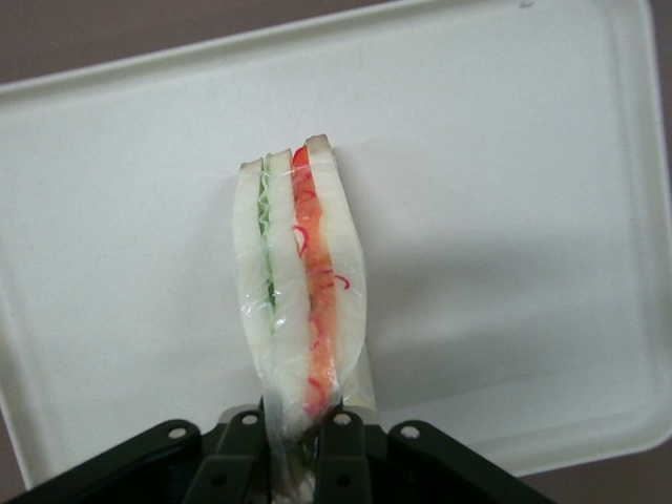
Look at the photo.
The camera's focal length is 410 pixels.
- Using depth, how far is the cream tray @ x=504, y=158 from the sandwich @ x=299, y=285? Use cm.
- 14.7 cm.
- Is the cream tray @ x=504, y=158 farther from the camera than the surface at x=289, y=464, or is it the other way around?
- The cream tray @ x=504, y=158.
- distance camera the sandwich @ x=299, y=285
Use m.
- 0.142 m.
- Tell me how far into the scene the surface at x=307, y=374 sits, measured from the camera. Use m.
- 0.129 m.
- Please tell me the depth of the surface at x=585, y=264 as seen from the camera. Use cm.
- 23.0 cm.
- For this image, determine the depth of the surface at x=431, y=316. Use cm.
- 23.1 cm.
